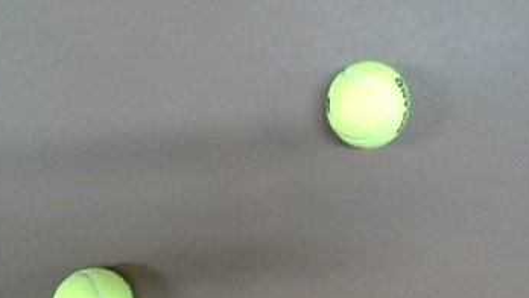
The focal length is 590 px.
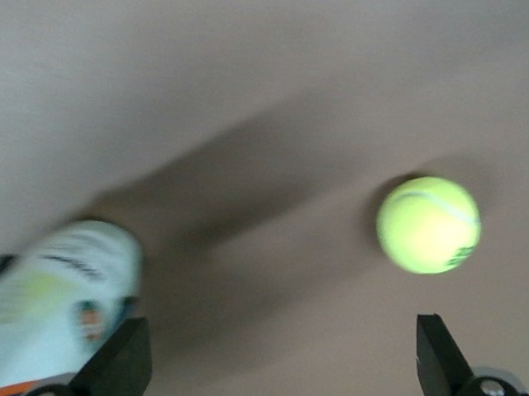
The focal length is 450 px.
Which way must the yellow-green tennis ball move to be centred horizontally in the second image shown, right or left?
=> Left
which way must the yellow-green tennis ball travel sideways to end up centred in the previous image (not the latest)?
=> Left
